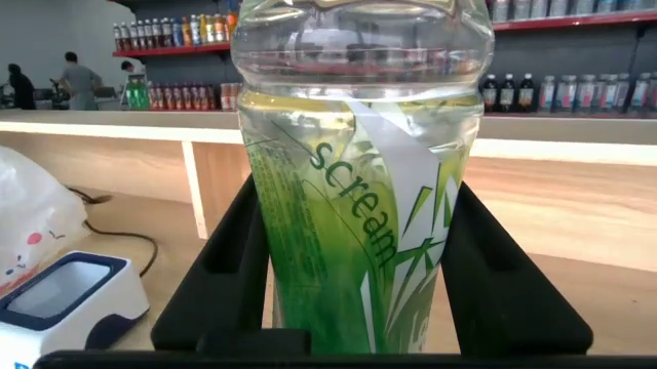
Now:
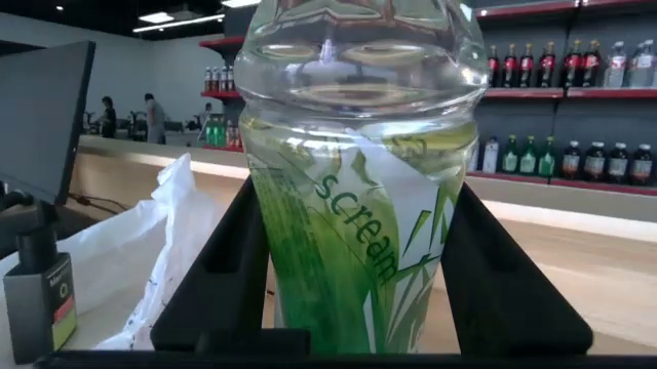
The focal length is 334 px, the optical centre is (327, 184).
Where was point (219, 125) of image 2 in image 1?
[139, 87]
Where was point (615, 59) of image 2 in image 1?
out of view
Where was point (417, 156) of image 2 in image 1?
moved
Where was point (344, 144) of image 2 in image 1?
moved
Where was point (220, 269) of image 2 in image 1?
on the gripper
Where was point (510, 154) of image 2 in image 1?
hidden
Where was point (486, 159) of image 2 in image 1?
hidden
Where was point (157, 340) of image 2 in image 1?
on the gripper
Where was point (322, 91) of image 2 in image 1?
moved
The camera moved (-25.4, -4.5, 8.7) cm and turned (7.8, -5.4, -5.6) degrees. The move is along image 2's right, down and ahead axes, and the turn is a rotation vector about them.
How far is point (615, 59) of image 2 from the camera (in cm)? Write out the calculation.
In image 1: out of view, so can't triangulate
Depth ≈ 144.4 cm
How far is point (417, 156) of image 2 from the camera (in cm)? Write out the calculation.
In image 1: it moved, so can't triangulate
Depth ≈ 7.5 cm
